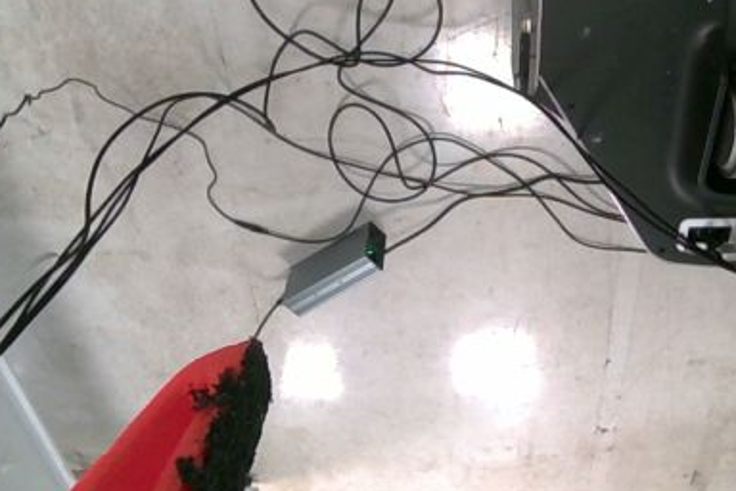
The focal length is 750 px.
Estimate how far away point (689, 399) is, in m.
1.774
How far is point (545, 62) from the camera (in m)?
0.893
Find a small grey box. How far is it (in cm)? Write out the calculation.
Location: (355, 256)
Opposite edges: (281, 298), (384, 239)
Size in pixels = sqrt((384 - 281)^2 + (298 - 239)^2) = 119 px
Real size ≈ 22.2 cm
Depth = focal length * real size / size in pixels = 750 * 22.2 / 119 = 139.9 cm
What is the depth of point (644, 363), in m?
1.683
